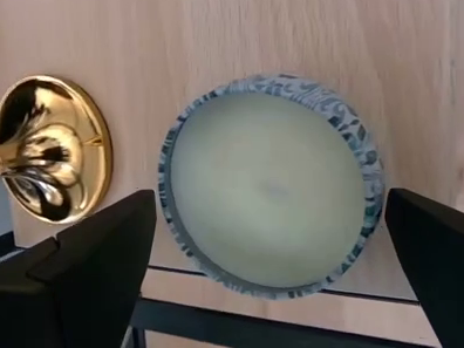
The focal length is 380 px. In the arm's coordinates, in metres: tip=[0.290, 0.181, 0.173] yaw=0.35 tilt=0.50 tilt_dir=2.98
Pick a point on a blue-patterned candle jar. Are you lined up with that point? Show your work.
Blue-patterned candle jar: pixel (266, 184)
Spot straight below the gripper: (270, 202)
Offset right in the image ≈ 0.003 m
Offset up in the image ≈ 0.008 m
Image right, in the arm's axes = (cos(yaw), sin(yaw)) = (cos(0.35), sin(0.35)) = (0.939, 0.343)
Image up, in the arm's axes = (-sin(yaw), cos(yaw)) = (-0.343, 0.939)
Move = offset right · image right + offset up · image up = 0.003 · (0.939, 0.343) + 0.008 · (-0.343, 0.939) = (0.000, 0.009) m
Target = tip + move = (0.290, 0.181) + (0.000, 0.009) = (0.290, 0.190) m
Distance to move = √(0.000² + 0.009²) = 0.009 m
Lined up (within 0.02 m)? 0.009 < 0.02, so yes
